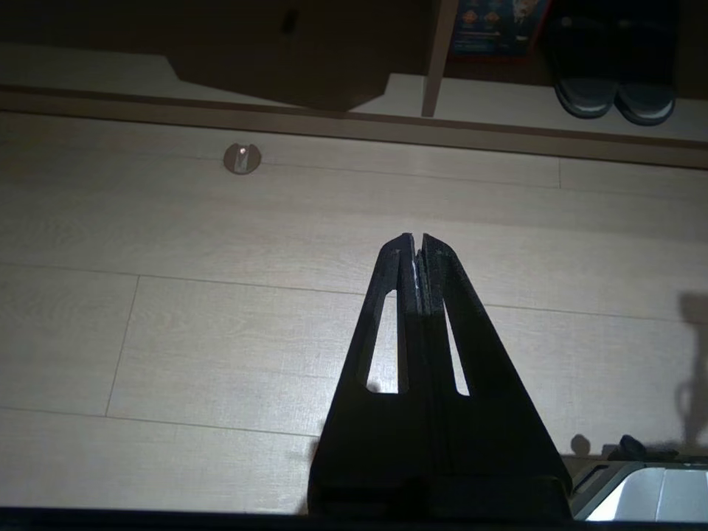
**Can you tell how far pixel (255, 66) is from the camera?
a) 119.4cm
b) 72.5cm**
b)

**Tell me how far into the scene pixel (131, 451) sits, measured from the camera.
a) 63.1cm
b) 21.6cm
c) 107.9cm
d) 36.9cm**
a)

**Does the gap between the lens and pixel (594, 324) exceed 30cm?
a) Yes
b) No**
a)

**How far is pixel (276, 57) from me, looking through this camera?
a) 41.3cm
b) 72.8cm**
b)

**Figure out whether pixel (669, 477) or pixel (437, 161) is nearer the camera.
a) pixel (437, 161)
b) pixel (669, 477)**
b)

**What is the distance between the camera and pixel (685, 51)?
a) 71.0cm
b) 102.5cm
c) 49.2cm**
a)

